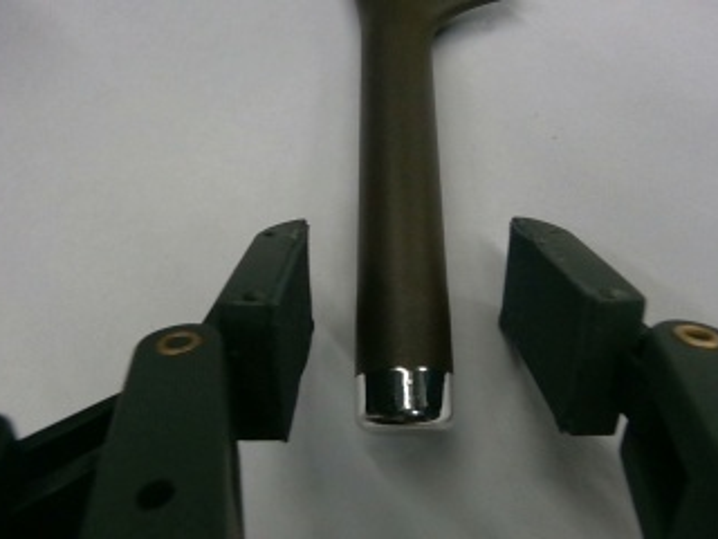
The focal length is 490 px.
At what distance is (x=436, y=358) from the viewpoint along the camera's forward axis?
8.8 centimetres

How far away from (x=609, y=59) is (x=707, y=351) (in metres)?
0.091

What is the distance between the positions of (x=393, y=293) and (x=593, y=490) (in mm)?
53

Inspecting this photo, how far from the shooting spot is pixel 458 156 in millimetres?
123

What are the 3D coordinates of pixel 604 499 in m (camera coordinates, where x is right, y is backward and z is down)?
(0.046, -0.090, 0.043)

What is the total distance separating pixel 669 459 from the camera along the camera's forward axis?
0.201 ft

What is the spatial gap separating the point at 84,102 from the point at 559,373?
16.3cm

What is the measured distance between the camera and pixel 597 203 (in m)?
0.111

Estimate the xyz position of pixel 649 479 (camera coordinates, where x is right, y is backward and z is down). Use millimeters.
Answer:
(40, -65, 29)

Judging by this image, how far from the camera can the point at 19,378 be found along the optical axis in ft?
0.419

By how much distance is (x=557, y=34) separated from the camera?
5.14 inches

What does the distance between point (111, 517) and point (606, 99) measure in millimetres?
131

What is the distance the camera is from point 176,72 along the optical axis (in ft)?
0.511

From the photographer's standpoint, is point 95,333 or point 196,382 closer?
point 196,382

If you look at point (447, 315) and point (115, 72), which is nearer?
point (447, 315)

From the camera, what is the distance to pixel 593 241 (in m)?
0.108

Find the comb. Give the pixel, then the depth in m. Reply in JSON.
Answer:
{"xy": [400, 203], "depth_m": 0.102}

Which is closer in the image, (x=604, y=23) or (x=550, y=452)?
(x=550, y=452)
